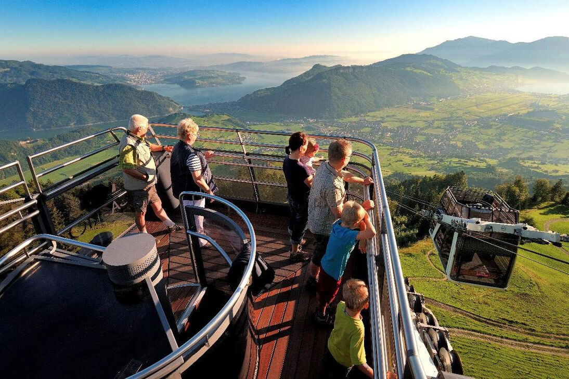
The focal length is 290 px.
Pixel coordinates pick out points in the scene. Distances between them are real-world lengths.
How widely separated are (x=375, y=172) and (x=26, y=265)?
116 inches

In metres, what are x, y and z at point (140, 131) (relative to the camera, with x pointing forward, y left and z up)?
(3.73, 1.88, 0.76)

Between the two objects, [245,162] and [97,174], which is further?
[245,162]

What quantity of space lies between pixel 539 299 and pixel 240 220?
2032 inches

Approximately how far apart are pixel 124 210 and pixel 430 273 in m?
48.1

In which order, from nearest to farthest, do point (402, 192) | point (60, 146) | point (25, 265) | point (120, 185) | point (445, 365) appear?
point (25, 265)
point (60, 146)
point (120, 185)
point (445, 365)
point (402, 192)

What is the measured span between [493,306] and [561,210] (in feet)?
121

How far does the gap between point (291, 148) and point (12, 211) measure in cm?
298

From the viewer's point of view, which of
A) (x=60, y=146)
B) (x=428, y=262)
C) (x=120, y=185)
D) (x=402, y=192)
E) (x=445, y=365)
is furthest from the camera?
(x=402, y=192)

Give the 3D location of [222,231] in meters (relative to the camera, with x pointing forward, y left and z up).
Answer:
(2.34, 0.50, -0.34)

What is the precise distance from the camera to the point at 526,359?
95.3ft

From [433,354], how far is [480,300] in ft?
130

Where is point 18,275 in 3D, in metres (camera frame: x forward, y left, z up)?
(1.77, 1.65, -0.53)

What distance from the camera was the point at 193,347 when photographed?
1.19 meters

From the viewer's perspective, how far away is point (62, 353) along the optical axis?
135 cm

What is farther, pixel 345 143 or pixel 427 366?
pixel 427 366

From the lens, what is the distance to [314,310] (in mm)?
3068

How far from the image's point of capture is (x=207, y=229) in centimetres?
261

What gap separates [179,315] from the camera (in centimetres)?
290

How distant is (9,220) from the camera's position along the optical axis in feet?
78.0

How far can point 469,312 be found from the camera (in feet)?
116

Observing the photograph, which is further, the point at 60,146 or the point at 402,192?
the point at 402,192

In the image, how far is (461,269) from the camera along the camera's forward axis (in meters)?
14.3
